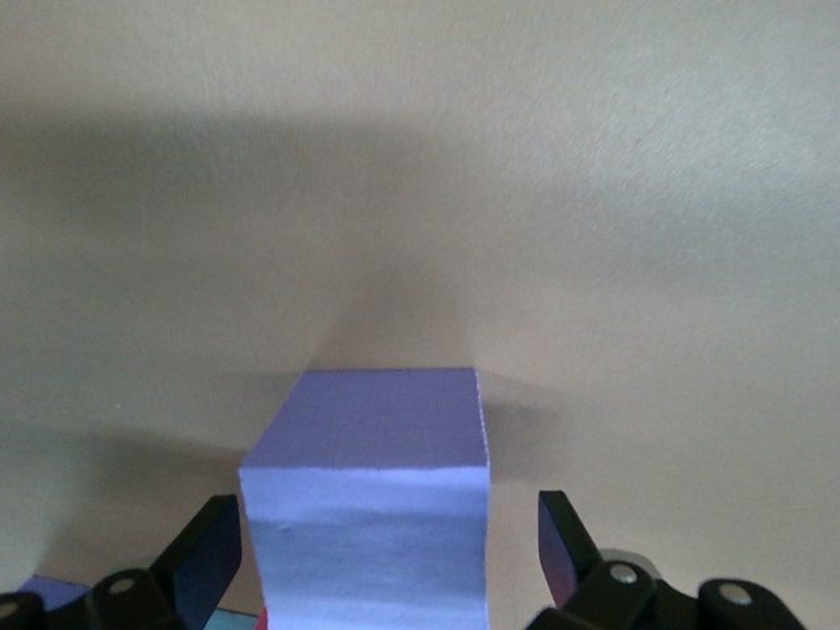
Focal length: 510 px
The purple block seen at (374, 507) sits 50 mm from the gripper's fingertips.
